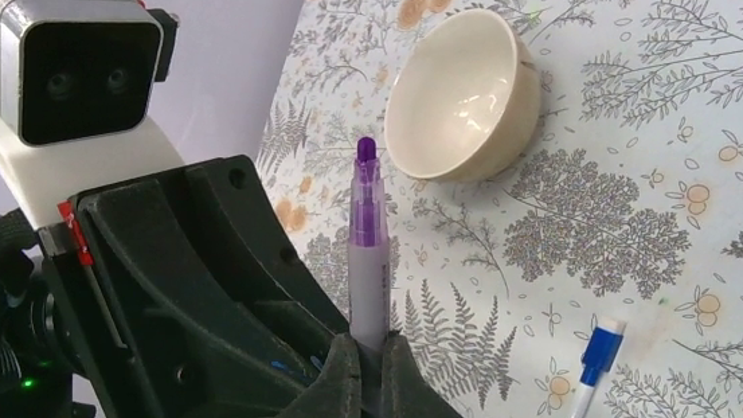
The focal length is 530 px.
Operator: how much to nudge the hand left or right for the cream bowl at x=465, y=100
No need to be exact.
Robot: right by 6 cm
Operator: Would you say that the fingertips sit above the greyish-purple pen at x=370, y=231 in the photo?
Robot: no
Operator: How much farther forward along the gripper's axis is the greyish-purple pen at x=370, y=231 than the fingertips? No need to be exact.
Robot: 1 cm
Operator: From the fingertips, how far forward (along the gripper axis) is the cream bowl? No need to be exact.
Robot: 28 cm
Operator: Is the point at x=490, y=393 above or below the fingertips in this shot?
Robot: below
